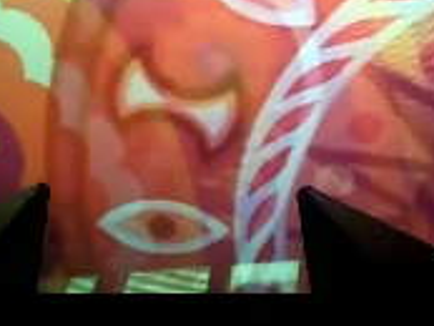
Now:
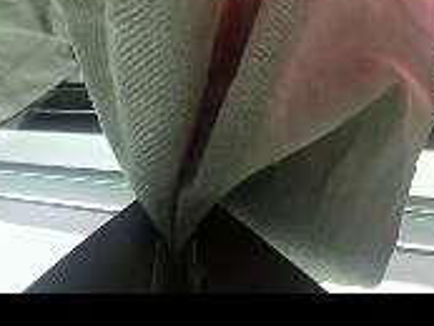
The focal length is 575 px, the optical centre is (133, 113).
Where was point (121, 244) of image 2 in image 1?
on the gripper
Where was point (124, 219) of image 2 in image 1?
on the gripper
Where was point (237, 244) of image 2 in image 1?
on the gripper
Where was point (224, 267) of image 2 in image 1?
on the gripper
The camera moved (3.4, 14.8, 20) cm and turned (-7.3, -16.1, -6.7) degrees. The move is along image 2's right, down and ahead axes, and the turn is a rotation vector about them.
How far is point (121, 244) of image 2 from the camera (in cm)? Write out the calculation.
Match in image 1: it moves with the camera, so can't triangulate
Estimated depth: about 12.2 cm
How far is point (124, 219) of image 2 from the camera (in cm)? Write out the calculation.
Match in image 1: it moves with the camera, so can't triangulate
Estimated depth: about 13.9 cm
